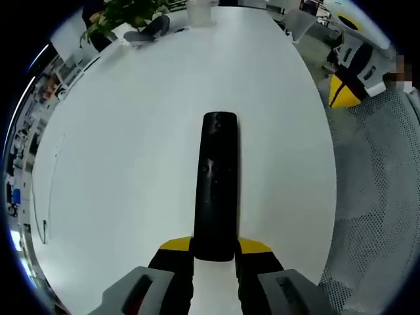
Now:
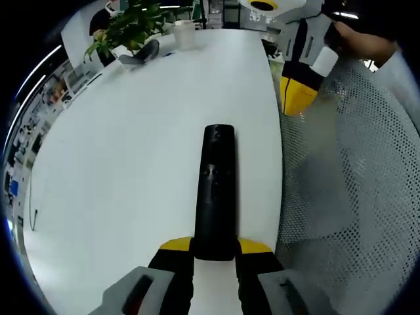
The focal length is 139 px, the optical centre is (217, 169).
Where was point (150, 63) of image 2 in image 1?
[160, 40]
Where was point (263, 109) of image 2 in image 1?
[310, 99]
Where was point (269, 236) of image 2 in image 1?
[329, 220]
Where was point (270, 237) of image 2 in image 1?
[330, 221]
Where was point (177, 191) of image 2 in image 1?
[255, 187]
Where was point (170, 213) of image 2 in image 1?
[250, 212]
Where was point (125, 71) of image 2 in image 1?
[128, 51]
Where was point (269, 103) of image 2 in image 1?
[313, 92]
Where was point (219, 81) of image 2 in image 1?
[258, 61]
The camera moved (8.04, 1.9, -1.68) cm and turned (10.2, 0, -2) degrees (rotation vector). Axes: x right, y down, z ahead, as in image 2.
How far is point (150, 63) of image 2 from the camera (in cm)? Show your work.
Same point in image 1: (160, 40)
Lens distortion: too large to triangulate
Estimated depth ≈ 35.3 cm
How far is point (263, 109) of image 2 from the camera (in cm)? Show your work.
Same point in image 1: (310, 99)
Lens distortion: too large to triangulate
Estimated depth ≈ 20.0 cm
